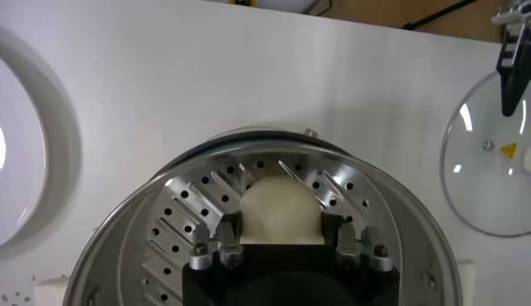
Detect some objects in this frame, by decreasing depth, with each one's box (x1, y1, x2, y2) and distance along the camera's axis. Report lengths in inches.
1. glass pot lid: [441, 73, 531, 236], 17.5 in
2. white plate: [0, 59, 47, 245], 14.0 in
3. metal steamer pot: [64, 130, 462, 306], 10.1 in

